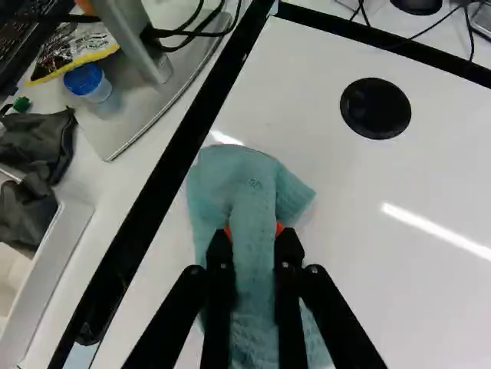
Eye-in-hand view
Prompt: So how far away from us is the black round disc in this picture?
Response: 230 millimeters

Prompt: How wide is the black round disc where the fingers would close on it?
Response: 90 millimeters

